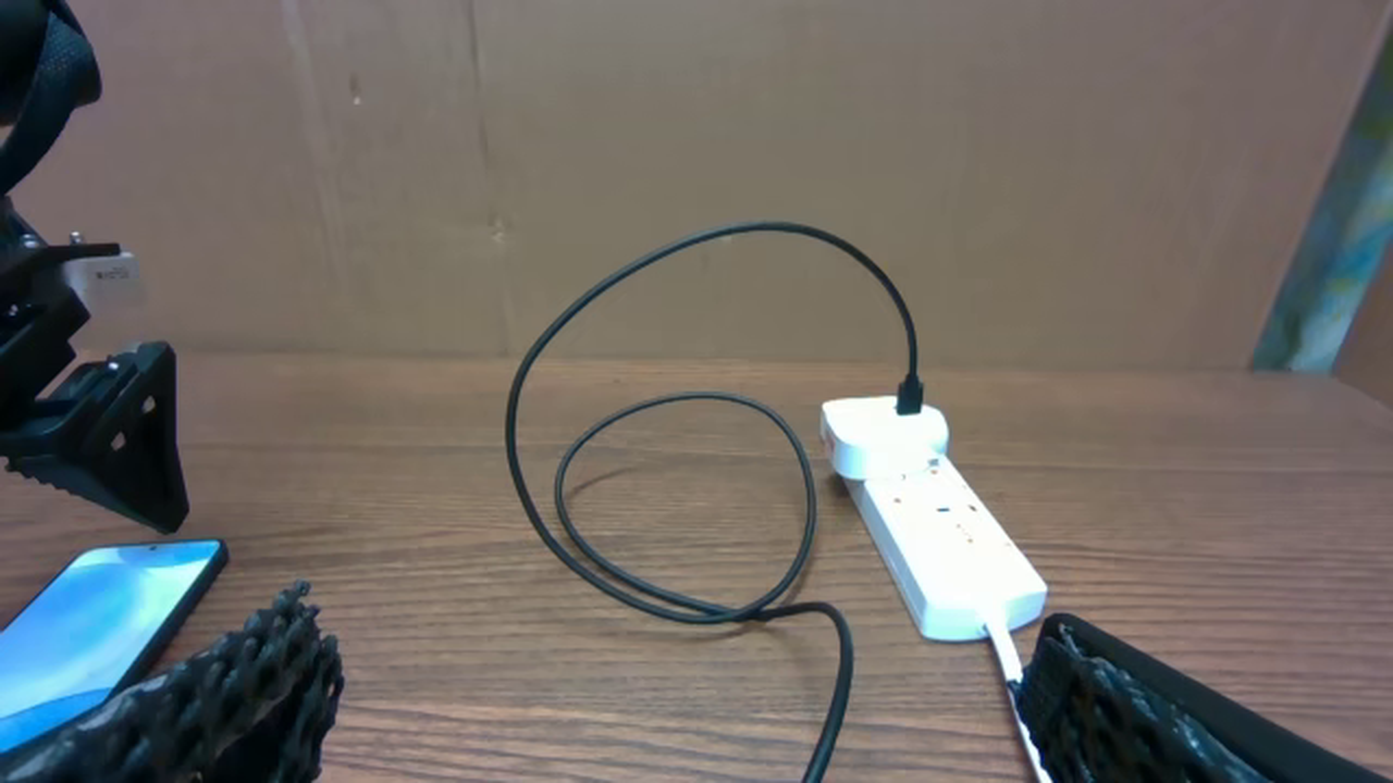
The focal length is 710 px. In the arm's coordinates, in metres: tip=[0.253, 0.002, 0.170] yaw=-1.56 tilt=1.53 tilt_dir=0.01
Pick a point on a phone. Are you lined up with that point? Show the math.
Phone: pixel (90, 634)
Going straight down, the gripper lands: below the image
Error right in the image ~ -0.278 m
Error up in the image ~ 0.167 m
Image right, in the arm's axes = (cos(yaw), sin(yaw)) = (cos(-1.56), sin(-1.56)) = (0.011, -1.000)
Image up, in the arm's axes = (-sin(yaw), cos(yaw)) = (1.000, 0.011)
Move = error right * image right + error up * image up = -0.278 * (0.011, -1.000) + 0.167 * (1.000, 0.011) = (0.164, 0.280) m
New position = tip + move = (0.253, 0.002) + (0.164, 0.280) = (0.417, 0.282) m
Distance to move = sqrt(0.164**2 + 0.280**2) = 0.324 m
Lined up (within 0.02 m)? 0.324 >= 0.02, so no
